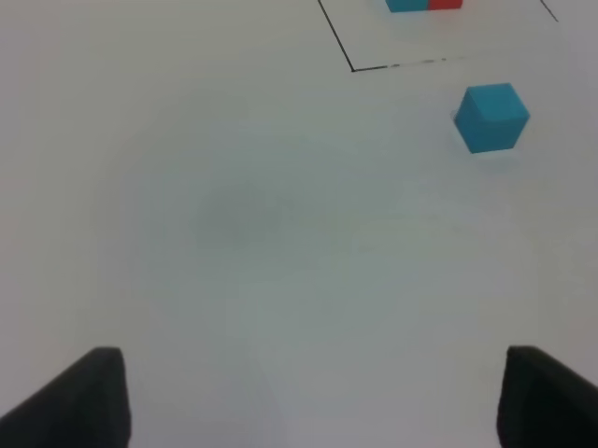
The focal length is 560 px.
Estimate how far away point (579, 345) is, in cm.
38.0
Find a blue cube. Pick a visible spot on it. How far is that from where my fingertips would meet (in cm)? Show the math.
Where the fingertips would meet: at (319, 365), depth ≈ 12.4 cm
Blue cube: at (491, 120), depth ≈ 44.4 cm
Forward = object depth - fingertip depth = 44.4 - 12.4 = 32.0 cm
Right of the fingertips ≈ 14.2 cm
Down from the fingertips ≈ -11.3 cm
Total distance = √(forward² + right² + down²) = √(32.0² + 14.2² + (-11.3)²) = 36.8 cm
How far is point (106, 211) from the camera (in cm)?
39.9
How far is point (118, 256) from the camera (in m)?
0.379
